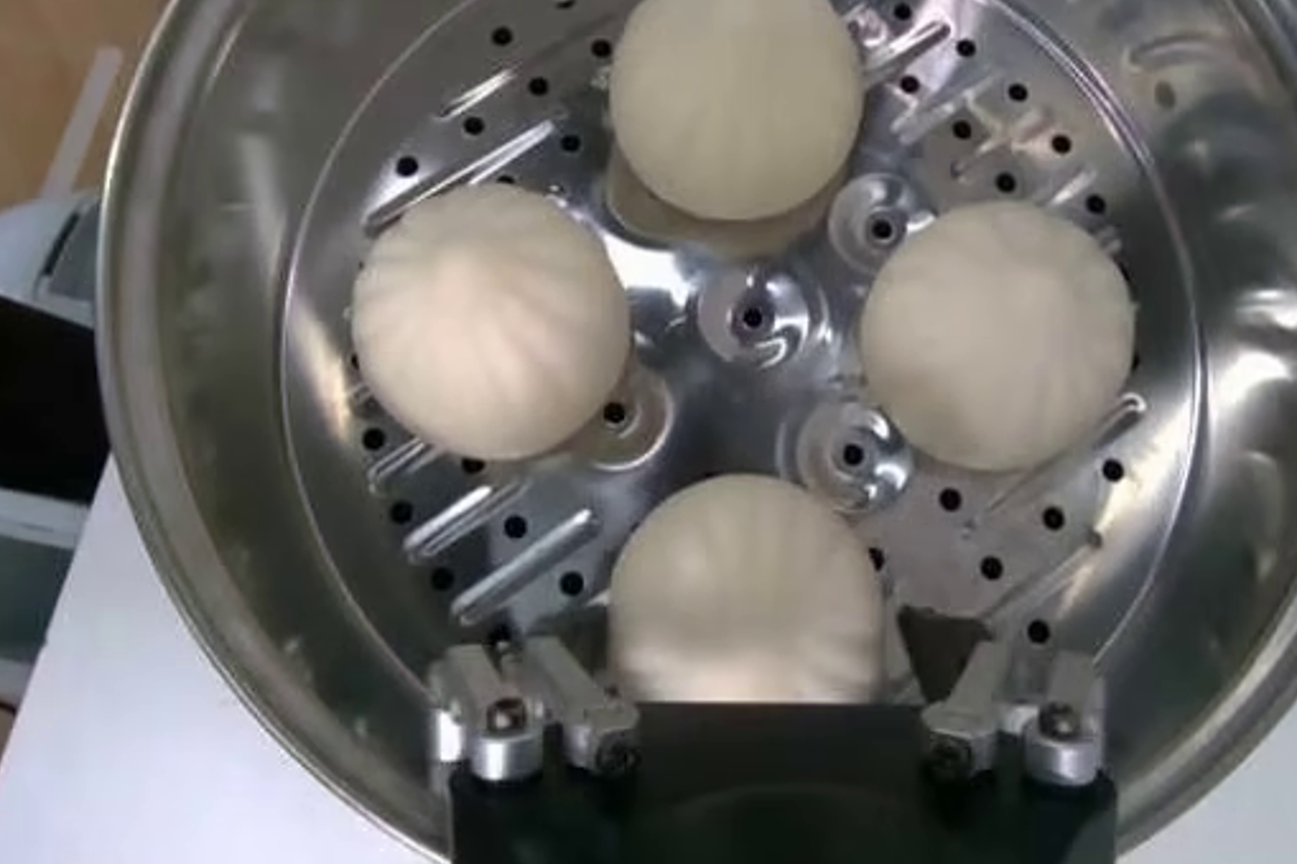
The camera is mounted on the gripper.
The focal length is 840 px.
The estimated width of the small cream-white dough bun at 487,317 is 7.0 centimeters.
